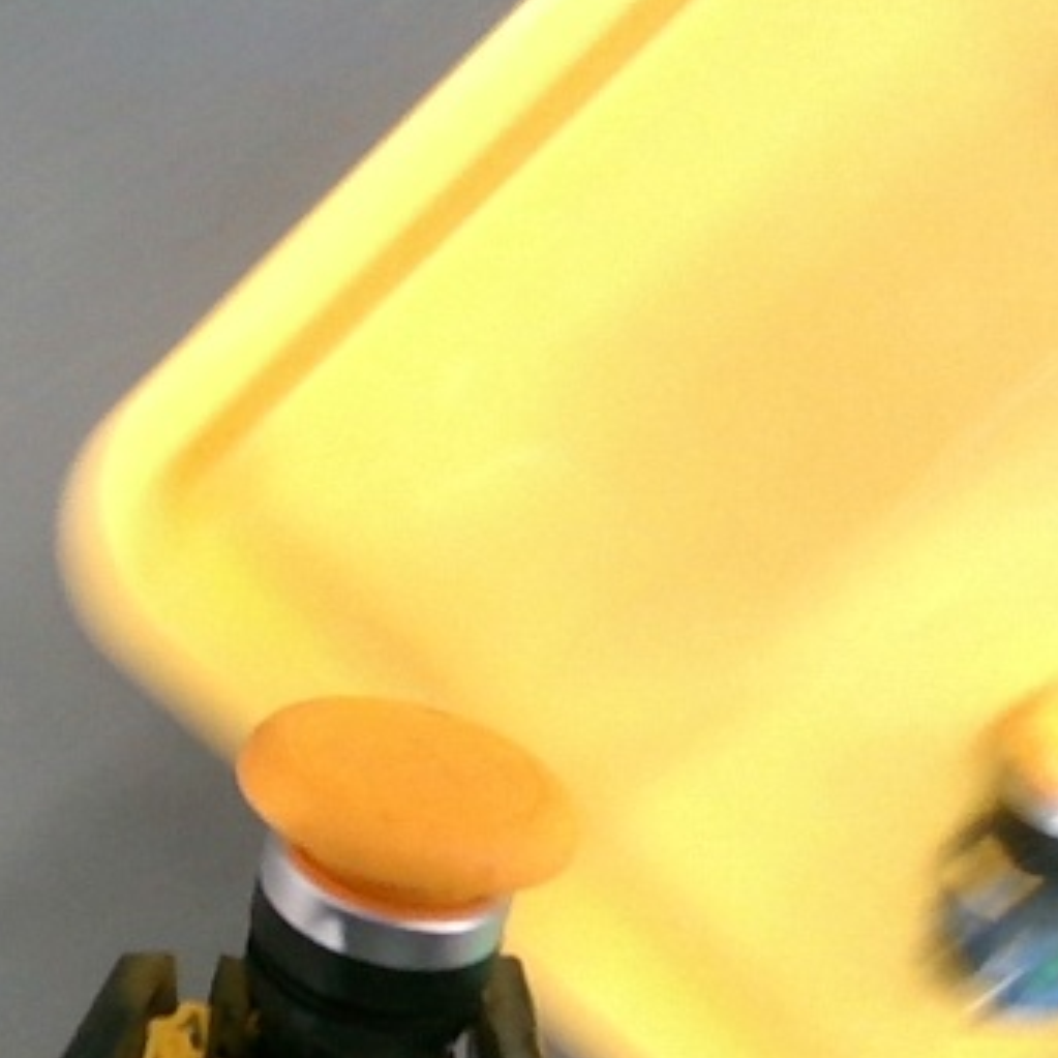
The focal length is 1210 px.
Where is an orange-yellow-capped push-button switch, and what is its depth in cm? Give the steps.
Location: (414, 811)
Opposite edges: (244, 754), (564, 861)
Size in pixels = sqrt((564 - 244)**2 + (861 - 754)**2) = 337 px
True size ~ 3.9 cm
Depth = focal length * true size / size in pixels = 1210 * 3.9 / 337 = 14.0 cm
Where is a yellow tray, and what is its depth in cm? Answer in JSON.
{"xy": [820, 355], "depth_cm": 26.8}
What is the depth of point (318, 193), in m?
0.252
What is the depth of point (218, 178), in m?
0.250
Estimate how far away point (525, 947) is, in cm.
28.2
